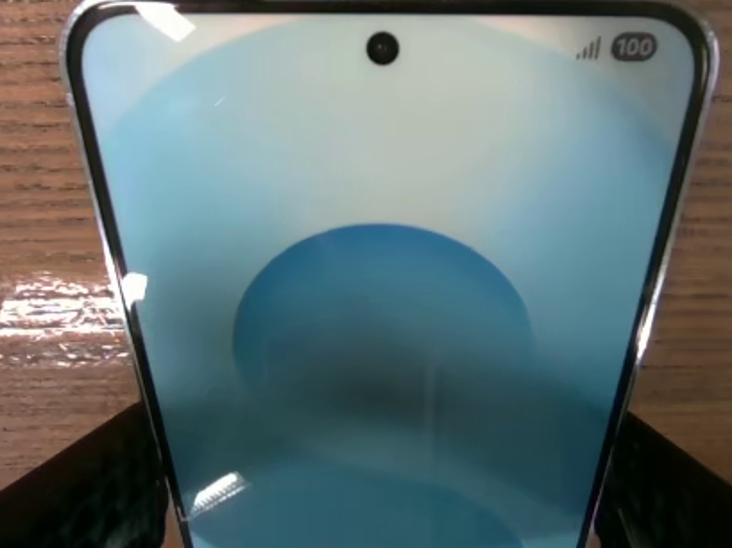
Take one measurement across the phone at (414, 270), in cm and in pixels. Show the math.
True size: about 7.2 cm
Endpoints: (110, 270), (663, 270)
Size in the image = 663 - 110 = 553 px
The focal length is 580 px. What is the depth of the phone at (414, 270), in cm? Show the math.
Depth = focal length * true size / size in the image = 580 * 7.2 / 553 = 7.6 cm
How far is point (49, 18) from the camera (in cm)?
6.8
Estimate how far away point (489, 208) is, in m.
0.072
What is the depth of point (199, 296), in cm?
7.7
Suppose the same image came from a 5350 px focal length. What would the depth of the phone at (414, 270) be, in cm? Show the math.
Depth = focal length * true size / size in the image = 5350 * 7.2 / 553 = 69.7 cm
